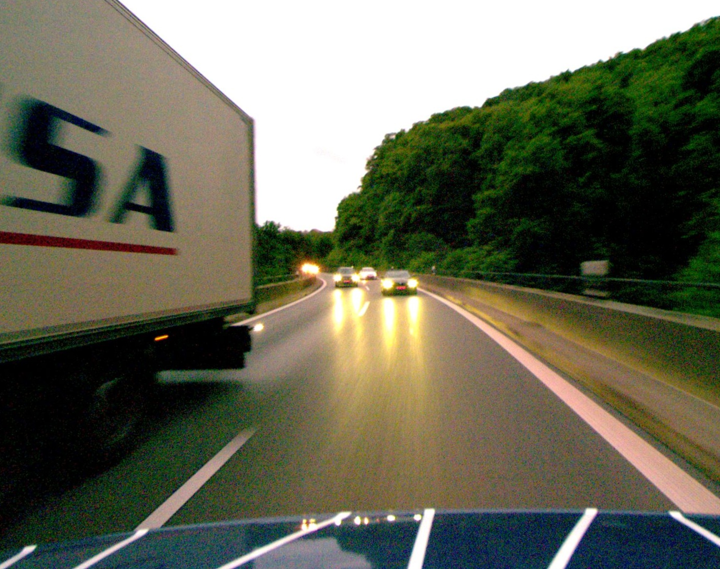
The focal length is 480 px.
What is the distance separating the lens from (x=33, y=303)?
137 inches

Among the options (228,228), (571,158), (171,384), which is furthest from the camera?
(571,158)

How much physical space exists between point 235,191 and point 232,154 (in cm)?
50

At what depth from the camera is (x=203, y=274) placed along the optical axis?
19.1 ft

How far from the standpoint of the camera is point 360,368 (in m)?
8.17

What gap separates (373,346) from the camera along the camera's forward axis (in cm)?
1038

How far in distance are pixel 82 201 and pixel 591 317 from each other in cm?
645

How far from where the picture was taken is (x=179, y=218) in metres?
5.29

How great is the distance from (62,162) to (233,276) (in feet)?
10.4

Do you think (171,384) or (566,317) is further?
(566,317)

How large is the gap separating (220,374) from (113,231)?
3641 millimetres

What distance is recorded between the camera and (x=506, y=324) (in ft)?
35.9

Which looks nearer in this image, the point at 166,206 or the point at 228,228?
the point at 166,206

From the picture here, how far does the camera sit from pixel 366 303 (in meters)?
22.1

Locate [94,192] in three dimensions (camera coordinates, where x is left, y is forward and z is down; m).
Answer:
(2.01, 4.06, -0.72)

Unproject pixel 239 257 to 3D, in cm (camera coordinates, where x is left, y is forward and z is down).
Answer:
(160, 695, -37)

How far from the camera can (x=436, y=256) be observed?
226 feet

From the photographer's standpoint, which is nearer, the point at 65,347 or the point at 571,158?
the point at 65,347

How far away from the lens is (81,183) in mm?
3918

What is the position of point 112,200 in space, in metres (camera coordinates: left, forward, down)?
(1.98, 4.28, -0.70)

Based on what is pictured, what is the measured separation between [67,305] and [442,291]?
22.9 metres

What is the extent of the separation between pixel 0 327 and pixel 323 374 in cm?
511

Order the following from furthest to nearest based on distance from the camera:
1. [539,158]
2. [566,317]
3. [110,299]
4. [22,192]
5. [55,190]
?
[539,158]
[566,317]
[110,299]
[55,190]
[22,192]
